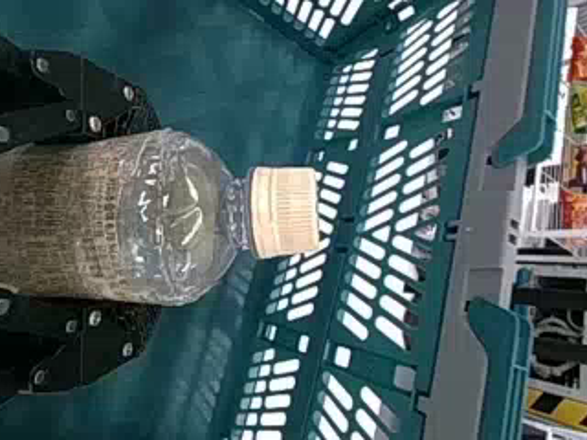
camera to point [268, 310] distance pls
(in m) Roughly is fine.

Roughly 0.36 meters.

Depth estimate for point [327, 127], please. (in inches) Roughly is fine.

16 inches.

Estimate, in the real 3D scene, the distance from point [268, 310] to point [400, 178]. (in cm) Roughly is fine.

They're about 17 centimeters apart.

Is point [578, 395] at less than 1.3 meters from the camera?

No.

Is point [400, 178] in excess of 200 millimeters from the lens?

Yes.

